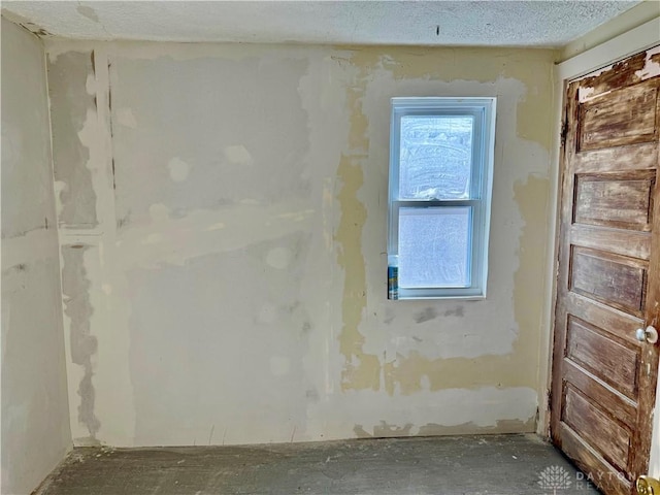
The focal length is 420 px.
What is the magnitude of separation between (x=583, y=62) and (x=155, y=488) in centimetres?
315

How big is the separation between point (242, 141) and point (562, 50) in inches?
74.5

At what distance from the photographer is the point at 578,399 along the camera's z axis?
2.27 metres

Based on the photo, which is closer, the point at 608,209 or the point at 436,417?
the point at 608,209

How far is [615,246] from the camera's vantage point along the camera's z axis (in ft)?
6.42

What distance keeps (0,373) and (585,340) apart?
2.88 metres

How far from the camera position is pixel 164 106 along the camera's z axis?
7.57 feet

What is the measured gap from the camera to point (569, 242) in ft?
7.55

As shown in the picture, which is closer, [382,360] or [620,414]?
[620,414]

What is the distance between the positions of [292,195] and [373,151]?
535 millimetres

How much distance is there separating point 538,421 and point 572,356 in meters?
0.57

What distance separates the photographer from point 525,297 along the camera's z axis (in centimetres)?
255

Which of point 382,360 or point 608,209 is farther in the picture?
point 382,360

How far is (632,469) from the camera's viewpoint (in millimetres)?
1889

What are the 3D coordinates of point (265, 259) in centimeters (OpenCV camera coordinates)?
(-38, 7, 244)

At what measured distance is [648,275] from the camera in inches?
70.0

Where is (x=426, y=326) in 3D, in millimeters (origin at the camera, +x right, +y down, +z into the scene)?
(589, 482, 2539)

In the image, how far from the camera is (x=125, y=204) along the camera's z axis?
2357 millimetres

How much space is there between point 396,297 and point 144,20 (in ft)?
6.41

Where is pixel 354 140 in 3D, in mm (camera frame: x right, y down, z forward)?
(139, -612, 2381)

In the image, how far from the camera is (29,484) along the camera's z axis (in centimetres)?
210
